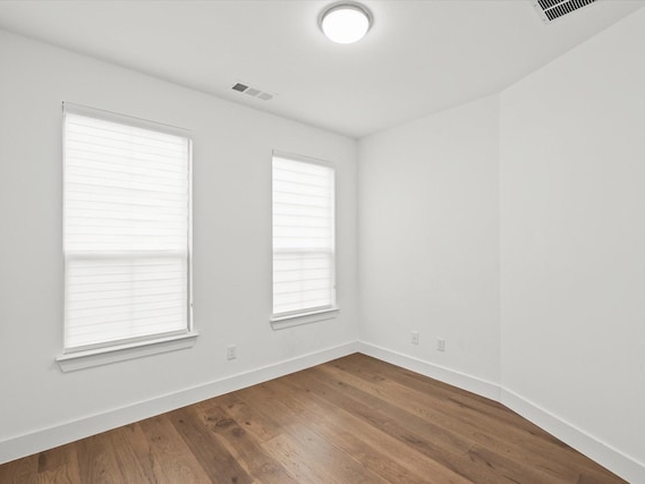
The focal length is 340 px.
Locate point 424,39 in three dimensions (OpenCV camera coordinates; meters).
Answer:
(0.68, -1.35, 2.22)

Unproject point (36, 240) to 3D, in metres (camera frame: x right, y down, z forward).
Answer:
(-1.90, -0.01, 2.30)

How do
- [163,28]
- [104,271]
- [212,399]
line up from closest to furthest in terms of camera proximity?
[163,28], [104,271], [212,399]

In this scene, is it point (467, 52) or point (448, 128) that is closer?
point (467, 52)

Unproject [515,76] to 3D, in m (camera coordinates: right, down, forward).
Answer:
(1.55, -1.33, 2.66)

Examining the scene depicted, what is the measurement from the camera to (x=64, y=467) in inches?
82.8

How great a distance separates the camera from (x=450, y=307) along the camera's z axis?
10.9 feet

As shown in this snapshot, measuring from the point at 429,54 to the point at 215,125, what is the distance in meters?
1.91

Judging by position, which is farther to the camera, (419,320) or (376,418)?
(419,320)

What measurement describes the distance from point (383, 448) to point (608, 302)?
1.72 meters

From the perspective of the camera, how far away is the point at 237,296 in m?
3.25

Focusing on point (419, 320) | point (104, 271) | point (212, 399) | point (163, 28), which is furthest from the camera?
point (419, 320)

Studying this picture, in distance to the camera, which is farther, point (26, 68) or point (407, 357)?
point (407, 357)

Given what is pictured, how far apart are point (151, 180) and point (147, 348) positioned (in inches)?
52.7

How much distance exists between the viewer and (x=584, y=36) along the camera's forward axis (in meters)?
2.13

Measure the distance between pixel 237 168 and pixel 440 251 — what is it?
219cm

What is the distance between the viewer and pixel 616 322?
2010 mm

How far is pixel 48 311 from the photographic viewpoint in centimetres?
233

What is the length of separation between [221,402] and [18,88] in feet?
8.95

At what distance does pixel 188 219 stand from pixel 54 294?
41.7 inches

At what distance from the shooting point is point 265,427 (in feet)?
8.31

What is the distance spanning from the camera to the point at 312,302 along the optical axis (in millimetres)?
3915

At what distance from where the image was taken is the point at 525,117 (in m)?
2.66
